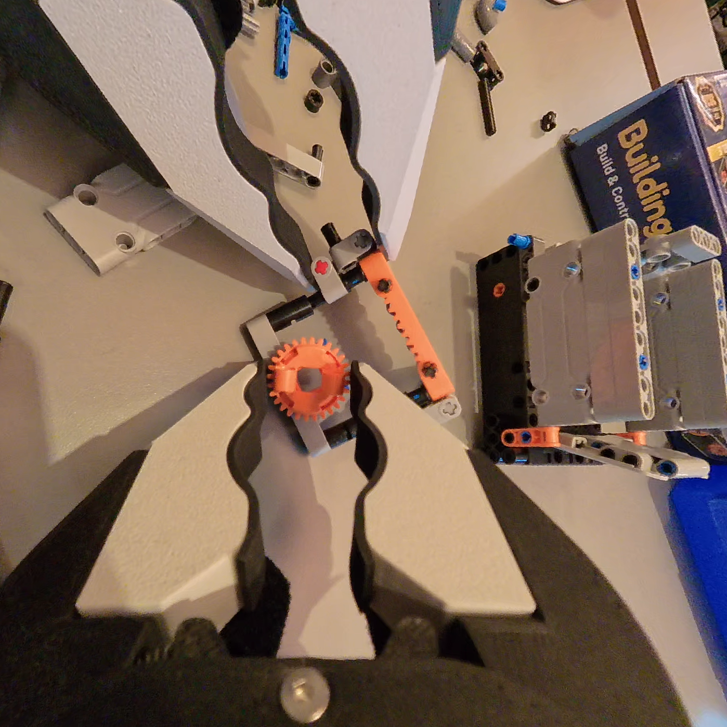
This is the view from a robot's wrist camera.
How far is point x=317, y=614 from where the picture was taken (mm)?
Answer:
146
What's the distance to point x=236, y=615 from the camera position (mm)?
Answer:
125
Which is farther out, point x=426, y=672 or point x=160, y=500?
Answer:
point x=160, y=500
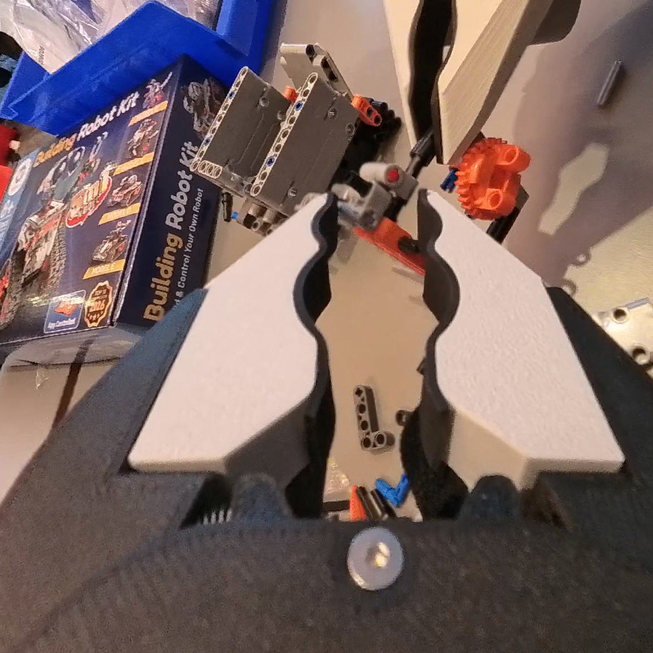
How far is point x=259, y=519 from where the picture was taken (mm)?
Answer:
62
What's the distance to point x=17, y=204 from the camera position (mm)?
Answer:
494
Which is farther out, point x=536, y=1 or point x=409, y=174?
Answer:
point x=409, y=174
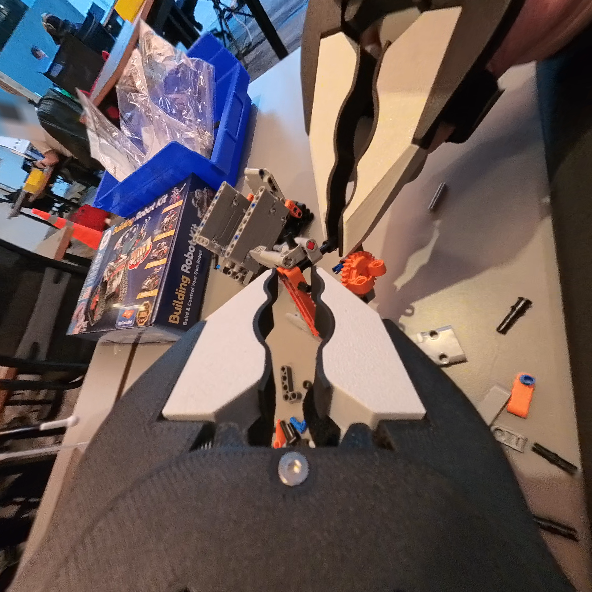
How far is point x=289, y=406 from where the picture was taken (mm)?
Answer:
222
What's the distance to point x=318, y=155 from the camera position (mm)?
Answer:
136
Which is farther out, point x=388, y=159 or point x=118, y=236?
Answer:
point x=118, y=236
